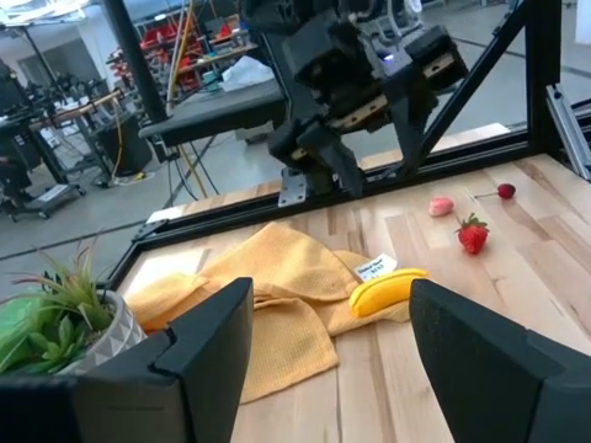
In camera coordinates, the spot at pixel (562,287) has a depth of sixteen inches.
Seen from the camera, of the spot at pixel (11,238) and the spot at pixel (276,204) the further one is the spot at pixel (11,238).
From the lens, the spot at pixel (168,131) is about thirty-nine inches away.
The estimated distance from the spot at pixel (91,230) to the spot at pixel (562,287) is one hundred thirty-two inches.
As the crow flies, the spot at pixel (121,220) to the spot at pixel (11,238) is fifty inches.
